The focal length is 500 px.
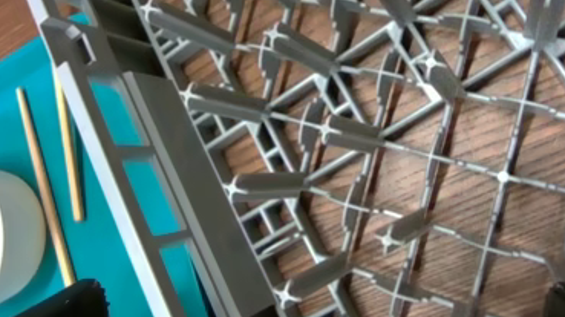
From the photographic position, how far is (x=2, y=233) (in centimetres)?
35.5

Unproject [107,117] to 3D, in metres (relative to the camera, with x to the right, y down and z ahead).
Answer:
(-0.129, -0.031, 0.381)

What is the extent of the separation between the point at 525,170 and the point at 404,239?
0.077 metres

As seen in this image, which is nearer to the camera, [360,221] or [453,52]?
[453,52]

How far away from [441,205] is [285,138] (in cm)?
10.3

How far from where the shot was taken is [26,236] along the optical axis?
0.374 m

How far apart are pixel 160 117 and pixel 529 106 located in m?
0.208

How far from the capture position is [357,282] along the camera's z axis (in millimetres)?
294

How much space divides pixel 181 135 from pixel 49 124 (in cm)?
15.6

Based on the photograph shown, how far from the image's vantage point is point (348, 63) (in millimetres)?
293

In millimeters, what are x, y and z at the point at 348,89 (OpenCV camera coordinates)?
(40, -41, 291)

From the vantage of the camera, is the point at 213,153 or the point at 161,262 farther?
the point at 213,153

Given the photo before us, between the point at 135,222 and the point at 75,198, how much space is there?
0.161 meters

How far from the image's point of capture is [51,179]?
0.405 meters

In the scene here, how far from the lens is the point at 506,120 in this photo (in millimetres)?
260

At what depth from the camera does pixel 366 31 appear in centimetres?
29.3

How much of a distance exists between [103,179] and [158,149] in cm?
4.4

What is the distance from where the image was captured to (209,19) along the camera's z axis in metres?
0.343

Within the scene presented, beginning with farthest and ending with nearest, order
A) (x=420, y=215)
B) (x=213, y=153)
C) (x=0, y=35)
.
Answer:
(x=0, y=35) > (x=213, y=153) > (x=420, y=215)

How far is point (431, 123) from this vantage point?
275 millimetres

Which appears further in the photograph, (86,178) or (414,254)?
(86,178)

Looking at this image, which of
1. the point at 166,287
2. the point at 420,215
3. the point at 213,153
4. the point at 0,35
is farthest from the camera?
the point at 0,35

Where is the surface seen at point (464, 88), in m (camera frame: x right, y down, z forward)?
(0.101, -0.039, 0.264)
